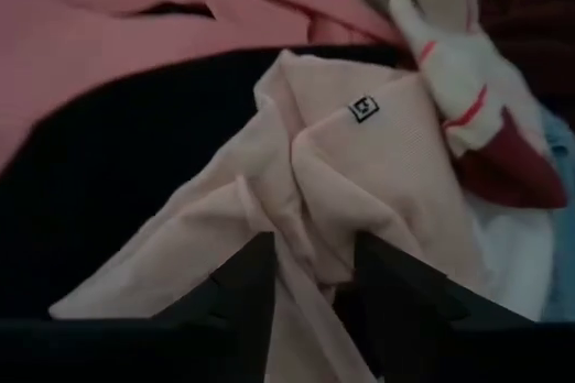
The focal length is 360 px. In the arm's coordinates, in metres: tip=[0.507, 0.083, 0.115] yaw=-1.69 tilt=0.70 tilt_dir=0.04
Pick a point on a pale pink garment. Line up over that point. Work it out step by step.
Pale pink garment: pixel (345, 175)
Spot straight below the gripper: (315, 247)
Error right in the picture: about 0.008 m
Error up in the picture: about 0.015 m
Picture right, in the arm's axes = (cos(yaw), sin(yaw)) = (cos(-1.69), sin(-1.69)) = (-0.119, -0.993)
Picture up, in the arm's axes = (-sin(yaw), cos(yaw)) = (0.993, -0.119)
Move = error right * picture right + error up * picture up = 0.008 * (-0.119, -0.993) + 0.015 * (0.993, -0.119) = (0.014, -0.010) m
Target = tip + move = (0.507, 0.083) + (0.014, -0.010) = (0.521, 0.073) m
Length of the move = sqrt(0.014^2 + (-0.010)^2) = 0.017 m
Lined up before moving (within 0.02 m)? 0.017 < 0.02, so yes
